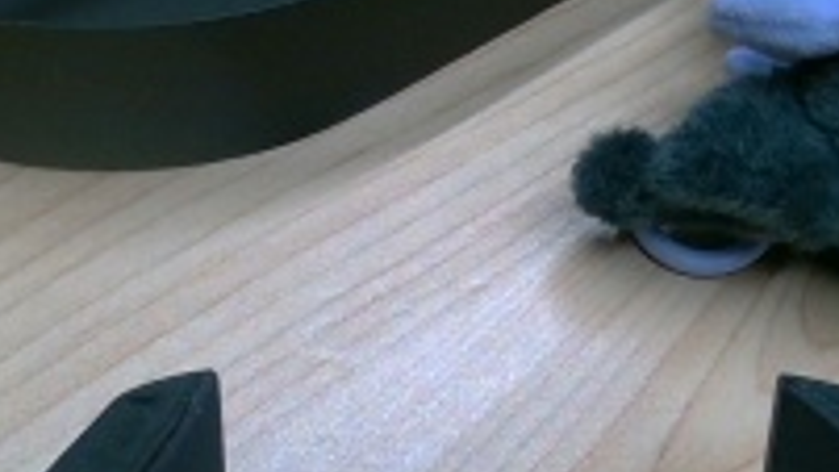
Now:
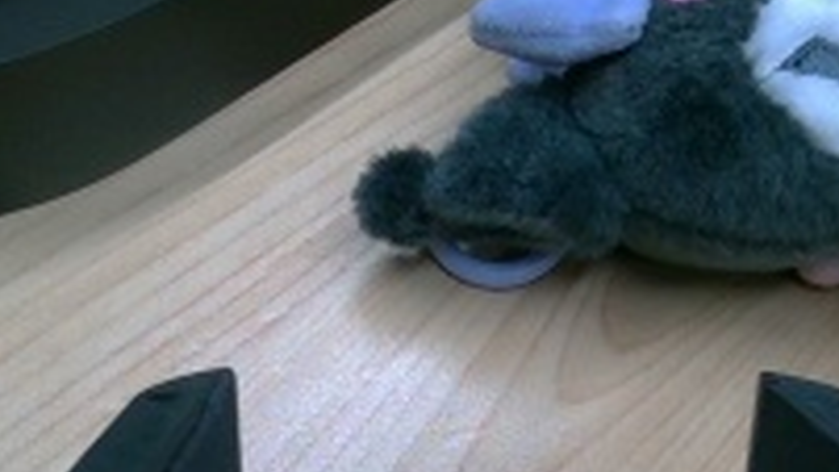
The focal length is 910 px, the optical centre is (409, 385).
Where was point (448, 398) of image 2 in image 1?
[651, 378]
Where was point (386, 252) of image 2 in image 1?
[591, 230]
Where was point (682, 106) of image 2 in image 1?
out of view
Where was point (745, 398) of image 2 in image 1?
out of view
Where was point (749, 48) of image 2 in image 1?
out of view
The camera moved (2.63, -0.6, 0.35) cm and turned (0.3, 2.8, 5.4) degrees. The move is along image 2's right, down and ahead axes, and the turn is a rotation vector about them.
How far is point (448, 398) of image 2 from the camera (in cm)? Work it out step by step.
In image 1: (651, 378)
Lens distortion: small
With the camera's turn undone = (651, 378) rotated by (-0.3, -2.8, -5.4) degrees = (603, 362)
Shift in x = 603 − 448 = 155 px
Pixels from centre = 603 − 409 = 194 px
Depth = (focal length × move right − pixels from centre × move ahead) / shift = (910 × 2.63 − 194 × 0.35) / 155 = (2393.3 − 67.9) / 155 = 2325.4 / 155 = 15.0 cm
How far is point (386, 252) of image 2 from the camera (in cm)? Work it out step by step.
In image 1: (591, 230)
Lens distortion: small
With the camera's turn undone = (591, 230) rotated by (-0.3, -2.8, -5.4) degrees = (530, 222)
Shift in x = 530 − 386 = 144 px
Pixels from centre = 530 − 409 = 121 px
Depth = (focal length × move right − pixels from centre × move ahead) / shift = (910 × 2.63 − 121 × 0.35) / 144 = (2393.3 − 42.35) / 144 = 2350.95 / 144 = 16.3 cm
